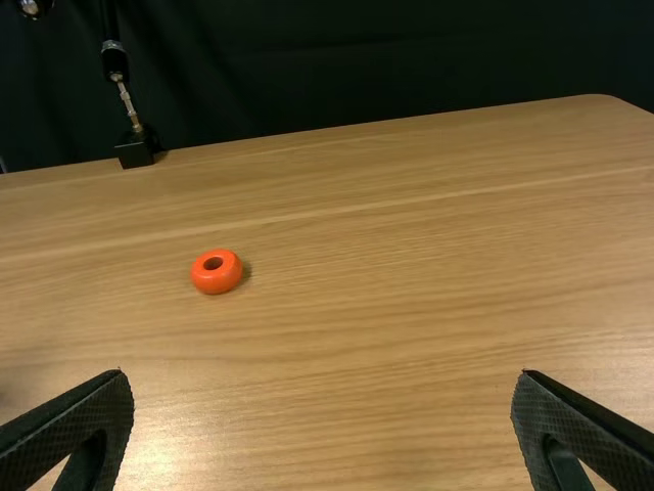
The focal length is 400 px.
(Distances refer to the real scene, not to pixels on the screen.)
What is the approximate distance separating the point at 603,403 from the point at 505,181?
0.257 m

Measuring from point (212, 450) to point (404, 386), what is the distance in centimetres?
12.1

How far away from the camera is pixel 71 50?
1.993 feet

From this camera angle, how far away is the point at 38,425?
0.218 ft

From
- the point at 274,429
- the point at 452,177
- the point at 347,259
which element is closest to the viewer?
the point at 274,429

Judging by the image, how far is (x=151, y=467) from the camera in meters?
0.224

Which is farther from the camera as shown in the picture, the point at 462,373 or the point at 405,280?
the point at 405,280

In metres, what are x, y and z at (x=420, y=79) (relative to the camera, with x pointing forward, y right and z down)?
(0.659, 0.166, -0.281)

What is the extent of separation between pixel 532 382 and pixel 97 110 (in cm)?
75.8

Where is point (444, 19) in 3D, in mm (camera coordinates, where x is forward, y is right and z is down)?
(610, 191, -353)

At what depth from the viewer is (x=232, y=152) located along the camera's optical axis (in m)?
0.563

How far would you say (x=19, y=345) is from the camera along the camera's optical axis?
312 mm

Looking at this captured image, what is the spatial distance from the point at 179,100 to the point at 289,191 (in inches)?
14.05

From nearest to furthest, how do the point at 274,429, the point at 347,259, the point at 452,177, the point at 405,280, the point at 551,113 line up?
the point at 274,429 → the point at 405,280 → the point at 347,259 → the point at 452,177 → the point at 551,113

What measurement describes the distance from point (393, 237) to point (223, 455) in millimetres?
227

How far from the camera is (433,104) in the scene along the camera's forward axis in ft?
2.240

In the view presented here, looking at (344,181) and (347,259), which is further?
(344,181)

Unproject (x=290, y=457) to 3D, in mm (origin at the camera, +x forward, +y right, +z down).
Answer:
(220, -17, 117)

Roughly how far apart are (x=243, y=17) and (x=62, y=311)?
0.501 m

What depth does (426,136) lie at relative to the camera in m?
0.534

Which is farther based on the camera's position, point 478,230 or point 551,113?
point 551,113

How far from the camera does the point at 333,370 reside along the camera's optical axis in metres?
0.262

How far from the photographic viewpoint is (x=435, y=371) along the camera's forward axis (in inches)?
9.94
